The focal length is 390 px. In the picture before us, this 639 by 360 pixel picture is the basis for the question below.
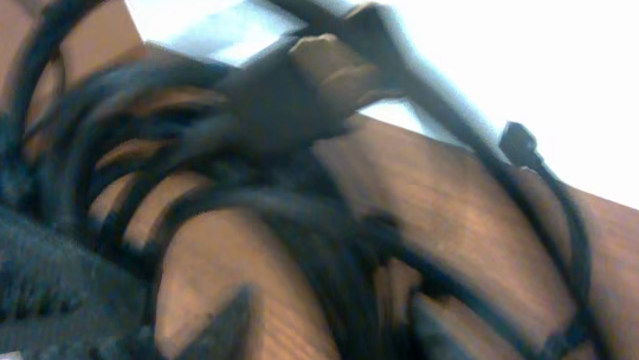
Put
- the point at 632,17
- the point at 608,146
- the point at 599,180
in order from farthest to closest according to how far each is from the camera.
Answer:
the point at 599,180
the point at 608,146
the point at 632,17

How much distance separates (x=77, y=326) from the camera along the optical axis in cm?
10.0

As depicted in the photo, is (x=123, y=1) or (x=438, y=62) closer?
(x=438, y=62)

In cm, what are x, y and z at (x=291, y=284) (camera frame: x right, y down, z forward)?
(-3.5, 13.4, 49.7)

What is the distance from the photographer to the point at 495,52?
50.6cm

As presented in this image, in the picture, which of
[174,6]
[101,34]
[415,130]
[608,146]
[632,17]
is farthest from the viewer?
[101,34]

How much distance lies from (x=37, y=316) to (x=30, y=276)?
1.1 cm

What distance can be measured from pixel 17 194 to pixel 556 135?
0.599 m

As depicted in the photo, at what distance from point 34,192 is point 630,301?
1.876ft

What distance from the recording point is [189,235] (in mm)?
567

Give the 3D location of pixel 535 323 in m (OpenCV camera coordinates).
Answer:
(0.246, 0.164, 0.436)

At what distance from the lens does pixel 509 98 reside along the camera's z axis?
1.756 ft

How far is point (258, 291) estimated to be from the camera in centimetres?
49.5

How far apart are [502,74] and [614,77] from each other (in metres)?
0.127

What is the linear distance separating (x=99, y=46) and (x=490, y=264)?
985 millimetres

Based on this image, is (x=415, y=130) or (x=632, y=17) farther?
(x=415, y=130)

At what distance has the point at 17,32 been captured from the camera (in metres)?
0.794

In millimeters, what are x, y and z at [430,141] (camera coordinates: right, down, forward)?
(191, -66, 656)

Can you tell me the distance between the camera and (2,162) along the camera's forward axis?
10.3 centimetres

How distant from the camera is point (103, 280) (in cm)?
9.9

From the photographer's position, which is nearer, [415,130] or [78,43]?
[415,130]

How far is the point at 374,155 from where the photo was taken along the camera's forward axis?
646mm

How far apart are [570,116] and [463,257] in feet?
0.776
